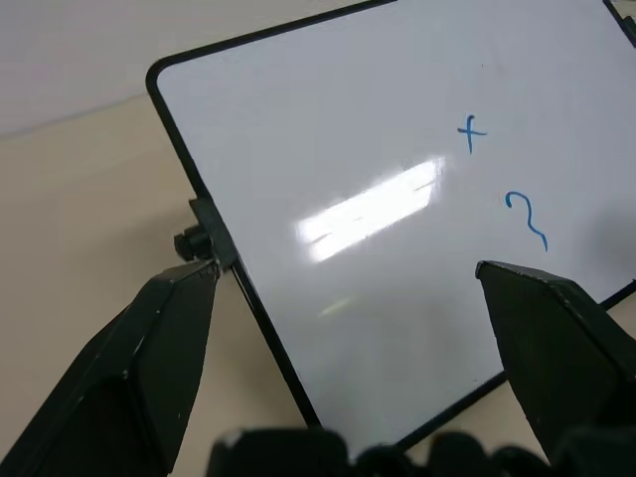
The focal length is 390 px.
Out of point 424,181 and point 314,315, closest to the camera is point 314,315.
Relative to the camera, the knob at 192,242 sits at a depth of 153 mm.
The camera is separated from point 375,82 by 189 mm.
